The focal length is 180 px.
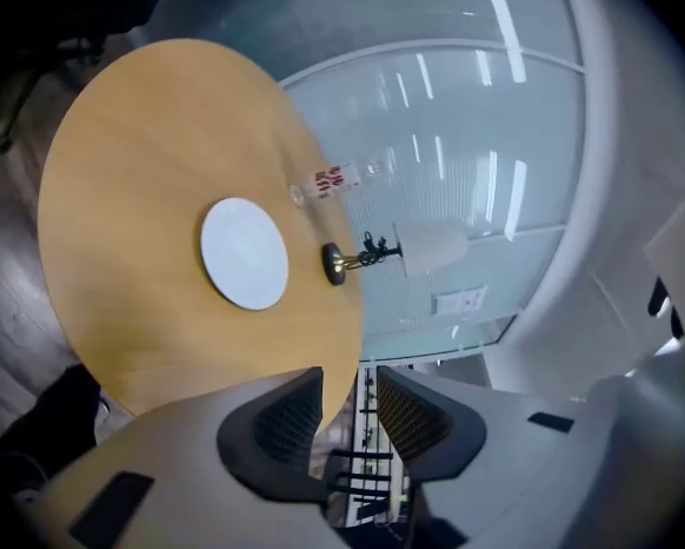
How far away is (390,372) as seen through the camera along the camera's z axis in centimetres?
9.2

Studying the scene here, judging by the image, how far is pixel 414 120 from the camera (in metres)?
0.643

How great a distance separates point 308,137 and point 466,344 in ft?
9.034

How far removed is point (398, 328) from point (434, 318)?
392 mm

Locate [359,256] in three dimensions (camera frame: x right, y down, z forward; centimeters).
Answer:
(4.8, -5.2, 49.9)

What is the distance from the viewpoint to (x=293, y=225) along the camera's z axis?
0.372 m

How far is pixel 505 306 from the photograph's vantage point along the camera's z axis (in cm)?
142.5

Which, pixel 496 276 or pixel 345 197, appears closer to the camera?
pixel 345 197

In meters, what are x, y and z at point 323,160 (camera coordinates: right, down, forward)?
(-0.089, -0.504, 0.714)

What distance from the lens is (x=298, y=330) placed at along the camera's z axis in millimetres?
310

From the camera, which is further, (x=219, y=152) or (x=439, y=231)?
(x=439, y=231)

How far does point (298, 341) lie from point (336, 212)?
1.878 ft

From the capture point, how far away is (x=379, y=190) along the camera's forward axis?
893 millimetres

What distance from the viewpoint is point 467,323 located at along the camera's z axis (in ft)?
5.369

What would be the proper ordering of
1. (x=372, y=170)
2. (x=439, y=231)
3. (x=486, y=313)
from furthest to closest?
(x=486, y=313)
(x=439, y=231)
(x=372, y=170)

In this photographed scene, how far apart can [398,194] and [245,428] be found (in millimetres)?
1041

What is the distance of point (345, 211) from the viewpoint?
0.974m

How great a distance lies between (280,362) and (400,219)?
3.227 ft

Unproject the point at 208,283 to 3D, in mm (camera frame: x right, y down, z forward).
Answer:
(-144, 9, 168)

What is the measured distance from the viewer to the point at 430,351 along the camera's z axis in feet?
7.134

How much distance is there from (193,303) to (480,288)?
69.32 inches

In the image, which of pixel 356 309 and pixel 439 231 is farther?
pixel 356 309

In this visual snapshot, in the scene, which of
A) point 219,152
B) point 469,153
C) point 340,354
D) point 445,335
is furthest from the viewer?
point 445,335
